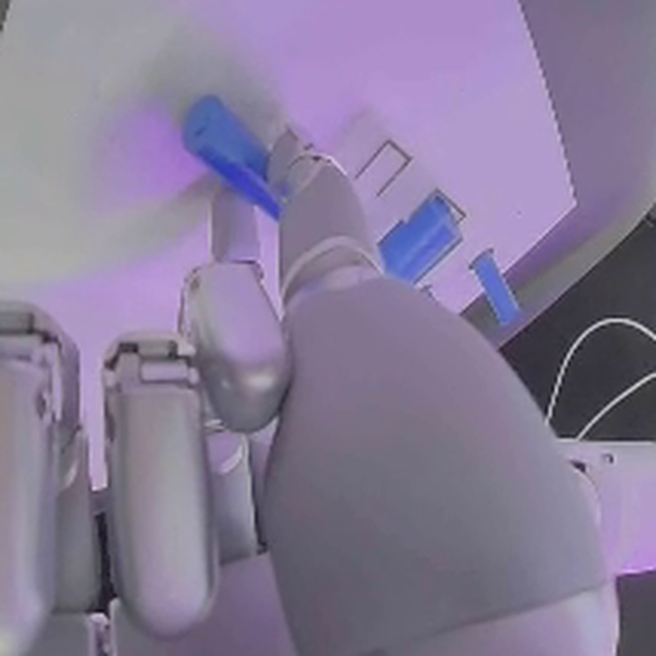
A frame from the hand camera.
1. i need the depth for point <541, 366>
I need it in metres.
0.694m or so.
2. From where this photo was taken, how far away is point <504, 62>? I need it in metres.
Roughly 0.152m from the viewpoint.
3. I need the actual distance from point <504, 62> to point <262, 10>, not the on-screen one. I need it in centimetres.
Around 11.1cm.
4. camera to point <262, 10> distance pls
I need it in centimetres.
Approximately 9.6cm.
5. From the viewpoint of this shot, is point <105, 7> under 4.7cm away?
no
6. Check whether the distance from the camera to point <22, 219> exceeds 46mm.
yes
